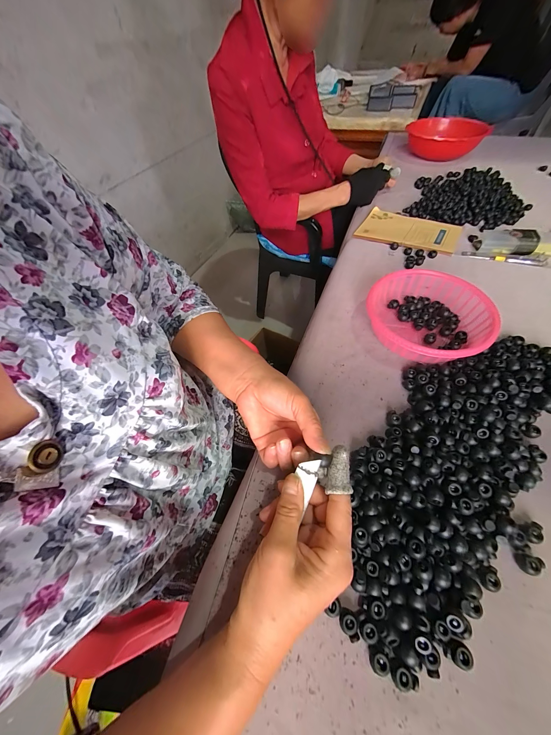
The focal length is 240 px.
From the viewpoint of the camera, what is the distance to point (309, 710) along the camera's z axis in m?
0.191

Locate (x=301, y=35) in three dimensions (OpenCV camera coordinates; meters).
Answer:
(0.059, -0.747, 0.548)

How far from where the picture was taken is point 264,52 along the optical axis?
571 mm

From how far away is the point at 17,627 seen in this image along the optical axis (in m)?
0.135

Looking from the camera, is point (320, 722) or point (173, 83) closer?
point (320, 722)

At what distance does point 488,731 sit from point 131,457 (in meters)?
0.339

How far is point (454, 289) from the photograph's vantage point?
38.7 centimetres

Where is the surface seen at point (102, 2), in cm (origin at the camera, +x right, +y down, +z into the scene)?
(-53.8, -113.6, 76.0)

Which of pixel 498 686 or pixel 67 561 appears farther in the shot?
pixel 498 686

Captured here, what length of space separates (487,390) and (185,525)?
400 mm

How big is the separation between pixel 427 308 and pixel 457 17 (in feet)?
8.184

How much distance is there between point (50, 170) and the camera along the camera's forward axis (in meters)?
0.168

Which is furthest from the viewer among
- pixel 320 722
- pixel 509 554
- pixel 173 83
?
pixel 173 83

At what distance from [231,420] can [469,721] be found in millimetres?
360

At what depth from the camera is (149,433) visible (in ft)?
0.719

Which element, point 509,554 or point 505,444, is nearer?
point 509,554

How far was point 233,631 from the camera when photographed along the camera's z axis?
0.169m

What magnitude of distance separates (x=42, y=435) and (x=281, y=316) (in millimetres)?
1091

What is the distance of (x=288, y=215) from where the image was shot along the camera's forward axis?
0.660m

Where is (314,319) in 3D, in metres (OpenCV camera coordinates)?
(0.067, -0.082, 0.419)

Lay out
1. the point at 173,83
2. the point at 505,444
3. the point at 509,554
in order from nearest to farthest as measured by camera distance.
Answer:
the point at 509,554 < the point at 505,444 < the point at 173,83

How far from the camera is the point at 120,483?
20.5cm

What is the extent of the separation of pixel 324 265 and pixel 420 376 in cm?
65.4
